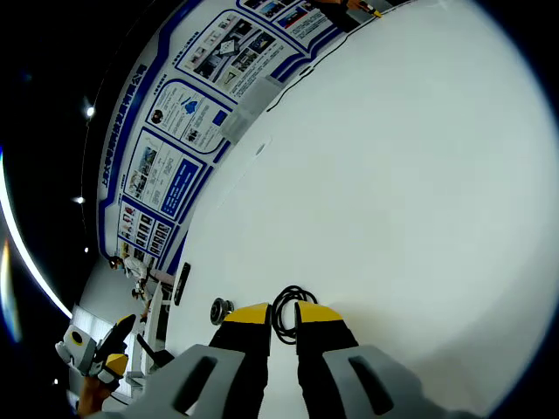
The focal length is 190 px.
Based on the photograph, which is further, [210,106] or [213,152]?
[213,152]

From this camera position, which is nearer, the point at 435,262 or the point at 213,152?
the point at 435,262

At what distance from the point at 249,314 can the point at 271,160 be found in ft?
1.129

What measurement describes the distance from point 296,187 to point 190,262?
0.517 metres

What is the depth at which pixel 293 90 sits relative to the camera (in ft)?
2.018

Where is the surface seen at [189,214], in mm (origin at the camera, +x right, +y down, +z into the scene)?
(-1380, -36, 2511)

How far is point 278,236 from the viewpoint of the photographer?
224 mm

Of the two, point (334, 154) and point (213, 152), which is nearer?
point (334, 154)

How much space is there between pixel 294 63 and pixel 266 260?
2185 mm

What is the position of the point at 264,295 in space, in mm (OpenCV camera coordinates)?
(-21, 87, 191)

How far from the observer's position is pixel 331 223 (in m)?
0.164

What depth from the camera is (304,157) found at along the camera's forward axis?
26.5 cm

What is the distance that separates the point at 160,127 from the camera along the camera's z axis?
167.1cm

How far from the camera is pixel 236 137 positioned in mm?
1012

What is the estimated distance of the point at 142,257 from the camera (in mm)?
2809

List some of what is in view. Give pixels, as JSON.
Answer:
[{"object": "rubber rings", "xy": [279, 300]}]

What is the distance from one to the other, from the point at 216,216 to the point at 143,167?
2.254 m

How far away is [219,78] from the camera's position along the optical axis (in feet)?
4.958
